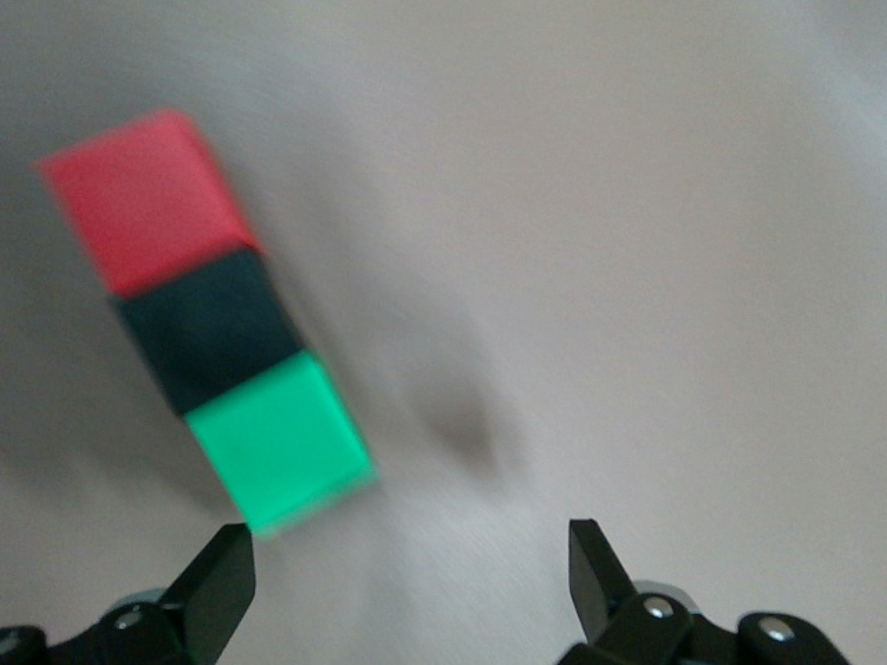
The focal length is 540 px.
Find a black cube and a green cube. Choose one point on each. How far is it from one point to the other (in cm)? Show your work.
Black cube: at (208, 333), depth ≈ 13.0 cm
Green cube: at (282, 441), depth ≈ 13.2 cm
Gap across the image ≈ 3.2 cm
Depth gap = 13.2 - 13.0 = 0.2 cm
Distance = sqrt(gap across the image^2 + depth gap^2) = sqrt(3.2^2 + 0.2^2) = 3.2 cm
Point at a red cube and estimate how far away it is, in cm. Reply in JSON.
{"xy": [140, 202], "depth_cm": 12.7}
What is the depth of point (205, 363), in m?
0.130
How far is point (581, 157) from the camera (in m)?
0.191
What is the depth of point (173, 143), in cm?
12.9
